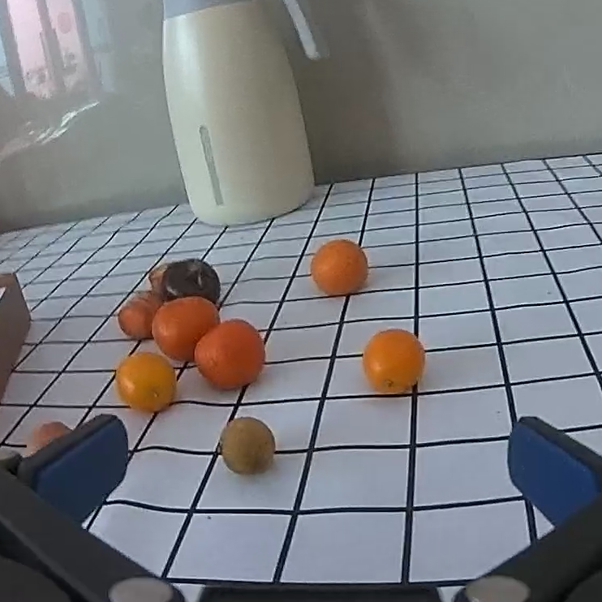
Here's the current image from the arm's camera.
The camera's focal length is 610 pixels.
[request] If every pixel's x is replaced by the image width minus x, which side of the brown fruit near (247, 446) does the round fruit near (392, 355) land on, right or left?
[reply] left
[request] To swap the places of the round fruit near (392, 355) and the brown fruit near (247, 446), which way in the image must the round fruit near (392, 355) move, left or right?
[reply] left
